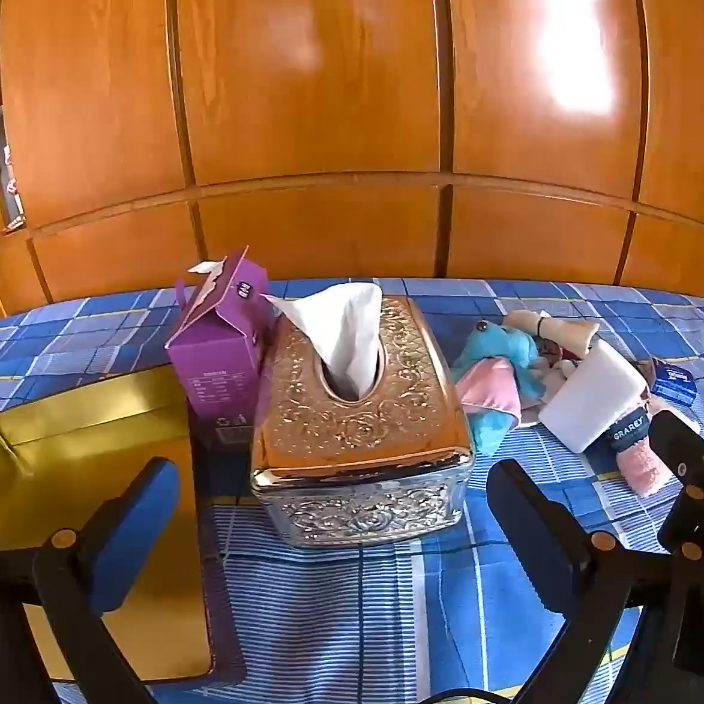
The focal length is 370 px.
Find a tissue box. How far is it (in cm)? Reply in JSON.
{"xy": [363, 419], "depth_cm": 19.1}
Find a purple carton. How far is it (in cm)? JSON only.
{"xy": [219, 347], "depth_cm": 23.4}
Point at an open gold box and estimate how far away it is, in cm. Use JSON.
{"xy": [84, 461], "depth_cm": 29.6}
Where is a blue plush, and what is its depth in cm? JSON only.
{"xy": [501, 353], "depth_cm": 32.0}
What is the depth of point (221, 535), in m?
0.237
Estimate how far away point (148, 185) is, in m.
0.488
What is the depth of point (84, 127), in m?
0.414
